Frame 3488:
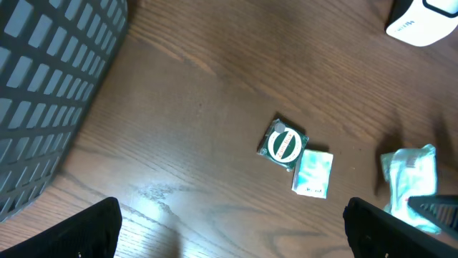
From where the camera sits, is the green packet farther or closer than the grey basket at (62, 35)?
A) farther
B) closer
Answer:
A
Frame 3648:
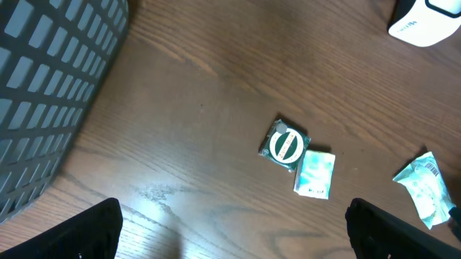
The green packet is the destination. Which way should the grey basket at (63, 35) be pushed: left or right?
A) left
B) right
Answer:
B
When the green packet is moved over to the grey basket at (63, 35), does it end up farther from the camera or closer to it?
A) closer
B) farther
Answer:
A
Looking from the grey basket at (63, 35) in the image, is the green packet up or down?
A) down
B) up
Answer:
A
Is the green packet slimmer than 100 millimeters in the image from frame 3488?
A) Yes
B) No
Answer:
A
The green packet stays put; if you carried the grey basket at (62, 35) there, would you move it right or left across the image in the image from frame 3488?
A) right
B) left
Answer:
A
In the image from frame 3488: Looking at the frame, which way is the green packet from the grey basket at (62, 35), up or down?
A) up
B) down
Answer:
B
